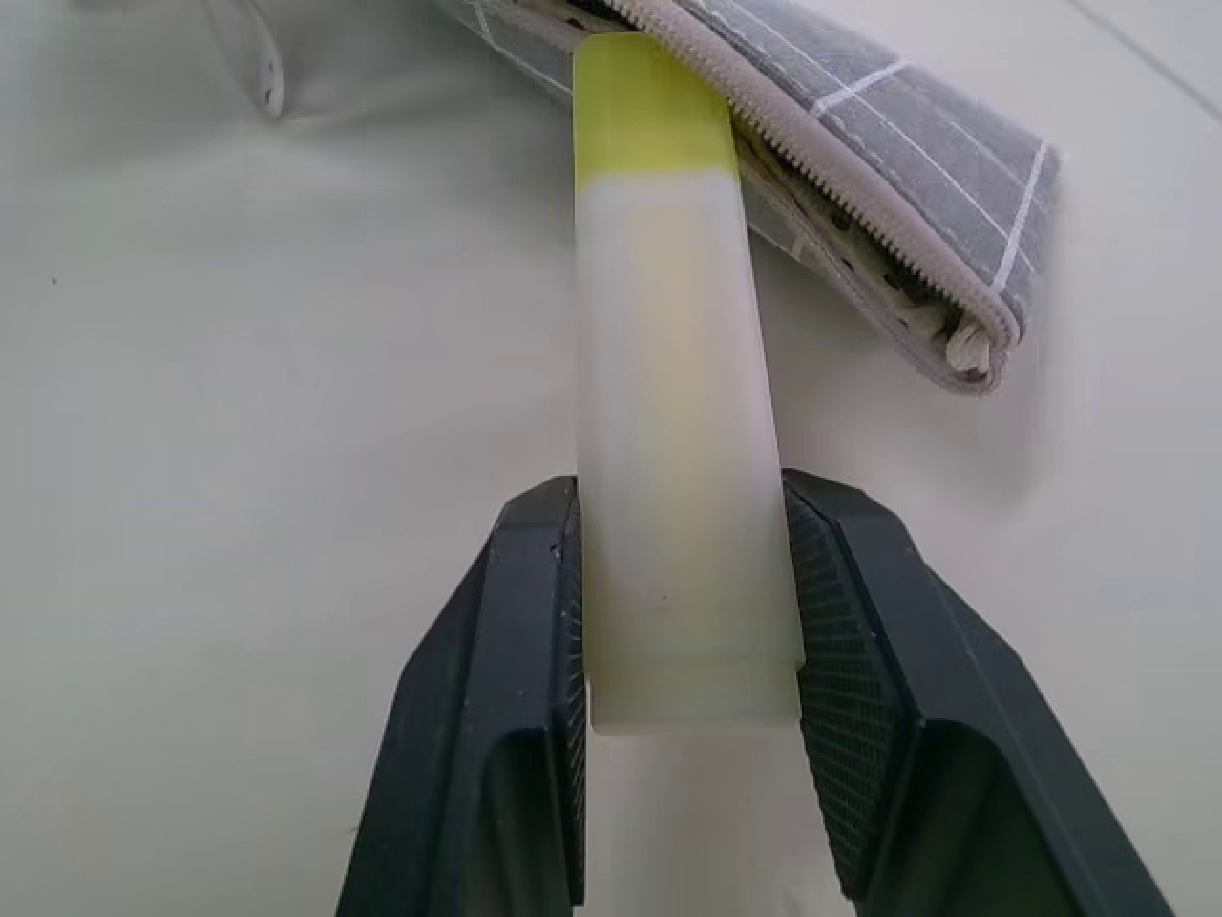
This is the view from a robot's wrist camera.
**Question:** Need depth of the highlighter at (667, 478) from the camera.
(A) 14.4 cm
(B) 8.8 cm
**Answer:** B

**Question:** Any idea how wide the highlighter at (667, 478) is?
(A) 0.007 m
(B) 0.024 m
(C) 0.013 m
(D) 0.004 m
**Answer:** B

